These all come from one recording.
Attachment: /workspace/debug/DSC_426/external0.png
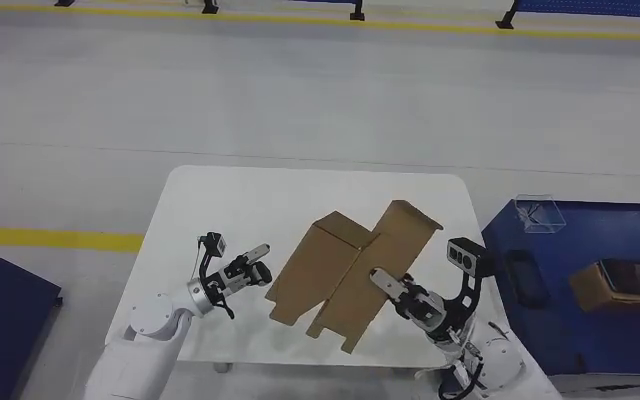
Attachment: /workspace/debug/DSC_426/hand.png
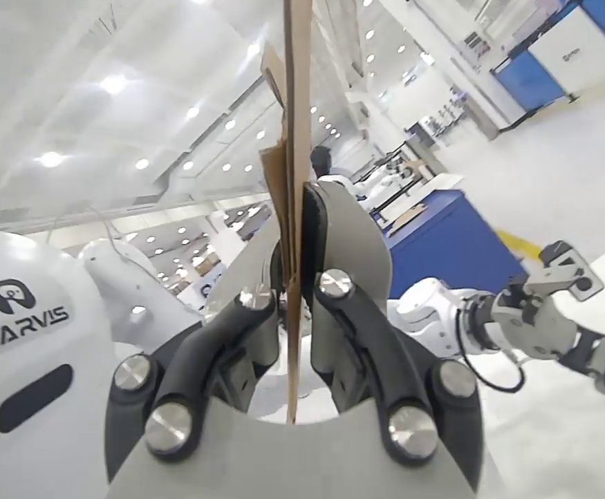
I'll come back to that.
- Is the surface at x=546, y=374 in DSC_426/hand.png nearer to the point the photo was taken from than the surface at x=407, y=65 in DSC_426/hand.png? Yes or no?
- Yes.
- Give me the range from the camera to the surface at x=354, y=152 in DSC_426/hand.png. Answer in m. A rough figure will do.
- I'd estimate 6.0m.
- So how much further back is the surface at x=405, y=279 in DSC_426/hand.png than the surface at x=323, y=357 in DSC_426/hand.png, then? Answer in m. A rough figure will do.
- Just about 1.2m.
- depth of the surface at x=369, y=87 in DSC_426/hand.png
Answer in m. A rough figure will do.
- Roughly 5.9m from the viewpoint.
